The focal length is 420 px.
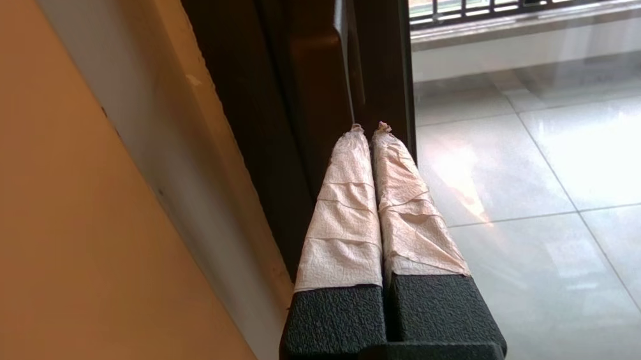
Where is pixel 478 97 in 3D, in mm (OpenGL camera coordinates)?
(708, 372, -1837)

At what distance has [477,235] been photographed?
4.485 feet

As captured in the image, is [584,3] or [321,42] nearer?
[321,42]

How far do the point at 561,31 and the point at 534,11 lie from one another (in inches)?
5.76

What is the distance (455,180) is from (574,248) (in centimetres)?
44.6

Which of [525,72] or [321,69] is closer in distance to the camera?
[321,69]

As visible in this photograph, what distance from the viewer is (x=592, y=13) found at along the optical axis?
169.7cm

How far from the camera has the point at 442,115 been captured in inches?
71.00

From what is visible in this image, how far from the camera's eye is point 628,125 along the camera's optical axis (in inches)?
62.57

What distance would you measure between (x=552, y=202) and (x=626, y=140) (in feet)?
1.49

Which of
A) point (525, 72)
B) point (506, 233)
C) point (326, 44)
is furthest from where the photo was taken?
point (525, 72)

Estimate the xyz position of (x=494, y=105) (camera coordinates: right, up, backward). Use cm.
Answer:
(76.0, 32.6, -178.9)

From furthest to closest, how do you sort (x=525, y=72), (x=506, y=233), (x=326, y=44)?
(x=525, y=72), (x=506, y=233), (x=326, y=44)

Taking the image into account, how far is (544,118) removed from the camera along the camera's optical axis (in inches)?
66.39

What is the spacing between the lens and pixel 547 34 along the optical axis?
5.624 ft

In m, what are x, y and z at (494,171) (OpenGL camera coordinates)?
(0.654, 0.031, -1.547)

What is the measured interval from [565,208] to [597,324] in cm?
40.4

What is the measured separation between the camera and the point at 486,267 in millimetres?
1279

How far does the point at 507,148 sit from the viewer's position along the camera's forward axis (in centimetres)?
161.0

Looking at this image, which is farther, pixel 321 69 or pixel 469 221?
pixel 469 221

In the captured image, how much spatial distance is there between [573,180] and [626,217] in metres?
0.20

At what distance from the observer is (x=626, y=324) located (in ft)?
3.67

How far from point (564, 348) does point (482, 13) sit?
1358 millimetres
